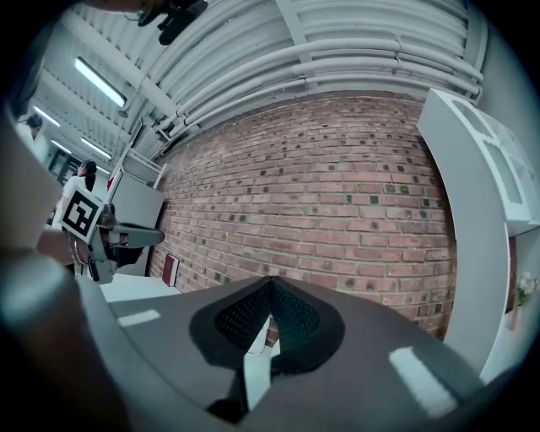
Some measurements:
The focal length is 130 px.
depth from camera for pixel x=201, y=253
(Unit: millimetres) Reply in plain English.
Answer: I'd say 740 mm.
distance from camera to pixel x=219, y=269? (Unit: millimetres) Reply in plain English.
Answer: Roughly 648 mm from the viewpoint.
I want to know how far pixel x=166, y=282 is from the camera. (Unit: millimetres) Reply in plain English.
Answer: Maybe 724 mm.
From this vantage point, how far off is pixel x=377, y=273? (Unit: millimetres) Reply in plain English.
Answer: 377 mm.
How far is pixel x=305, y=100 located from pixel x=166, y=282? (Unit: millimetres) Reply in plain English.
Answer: I get 1845 mm.
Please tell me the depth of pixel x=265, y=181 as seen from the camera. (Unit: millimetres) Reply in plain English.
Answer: Close to 718 mm.
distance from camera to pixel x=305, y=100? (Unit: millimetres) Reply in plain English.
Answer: 868 mm.
